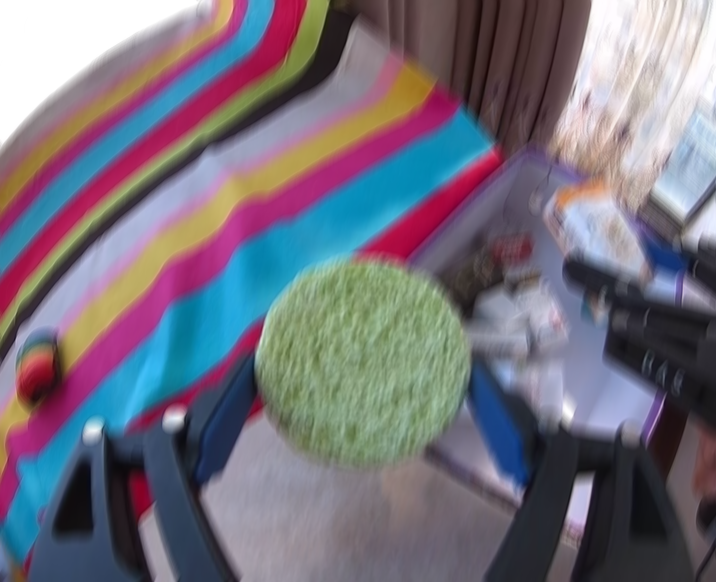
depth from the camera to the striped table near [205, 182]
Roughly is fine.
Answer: 290mm
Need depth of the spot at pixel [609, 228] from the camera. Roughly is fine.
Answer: 127mm
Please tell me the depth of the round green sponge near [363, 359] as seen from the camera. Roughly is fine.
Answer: 103mm
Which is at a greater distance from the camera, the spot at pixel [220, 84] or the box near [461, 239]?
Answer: The spot at pixel [220, 84]
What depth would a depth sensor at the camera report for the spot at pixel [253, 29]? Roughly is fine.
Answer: 343mm
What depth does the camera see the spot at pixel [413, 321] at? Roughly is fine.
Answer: 107mm
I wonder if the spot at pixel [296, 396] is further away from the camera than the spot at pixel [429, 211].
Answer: Nope
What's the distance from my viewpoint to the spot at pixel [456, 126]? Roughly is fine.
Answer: 305mm
